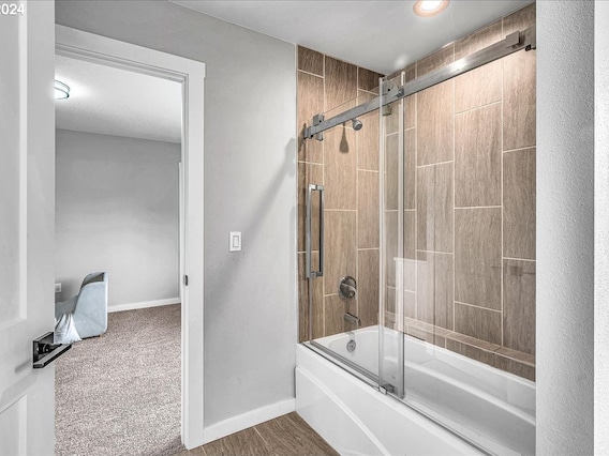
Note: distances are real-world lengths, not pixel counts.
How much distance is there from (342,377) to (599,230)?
1418mm

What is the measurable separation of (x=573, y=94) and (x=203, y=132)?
5.55 ft

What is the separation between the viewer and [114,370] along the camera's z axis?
300cm

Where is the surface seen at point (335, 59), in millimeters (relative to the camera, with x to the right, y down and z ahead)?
(223, -1218, 2467)

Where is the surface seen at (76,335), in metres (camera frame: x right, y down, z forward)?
(-2.38, 1.13, 3.69)

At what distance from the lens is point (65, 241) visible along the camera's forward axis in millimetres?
4715

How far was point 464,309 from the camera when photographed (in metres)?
1.74

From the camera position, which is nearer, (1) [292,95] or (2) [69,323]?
(1) [292,95]

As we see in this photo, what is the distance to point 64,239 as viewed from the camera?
4.71m

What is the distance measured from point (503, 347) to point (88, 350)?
12.1ft

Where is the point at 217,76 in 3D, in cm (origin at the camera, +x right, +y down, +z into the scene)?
(-51, -88, 202)

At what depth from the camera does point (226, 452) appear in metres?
1.90

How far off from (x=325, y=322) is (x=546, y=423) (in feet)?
4.70

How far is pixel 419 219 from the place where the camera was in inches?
66.2

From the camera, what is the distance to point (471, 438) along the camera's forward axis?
130cm

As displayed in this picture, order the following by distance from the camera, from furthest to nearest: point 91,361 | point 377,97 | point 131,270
point 131,270 → point 91,361 → point 377,97

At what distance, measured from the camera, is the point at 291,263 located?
231 cm

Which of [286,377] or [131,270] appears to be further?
[131,270]

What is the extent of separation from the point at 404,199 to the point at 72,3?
1806 mm

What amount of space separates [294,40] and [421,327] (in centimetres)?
193

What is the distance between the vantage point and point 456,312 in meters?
1.78

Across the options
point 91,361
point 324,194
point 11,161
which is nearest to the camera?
point 11,161

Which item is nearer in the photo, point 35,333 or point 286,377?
point 35,333
